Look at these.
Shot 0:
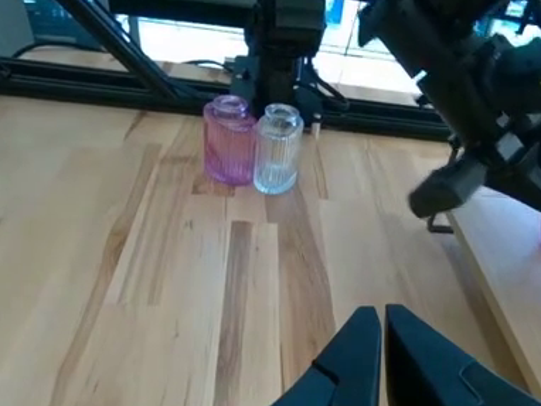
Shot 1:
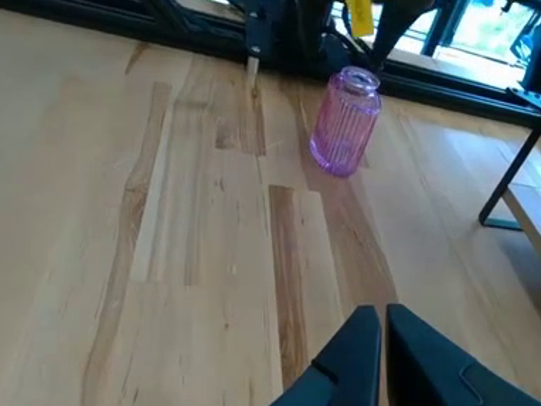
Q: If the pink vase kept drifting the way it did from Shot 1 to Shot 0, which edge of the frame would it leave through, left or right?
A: Left
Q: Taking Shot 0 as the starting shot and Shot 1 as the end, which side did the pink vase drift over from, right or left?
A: Left
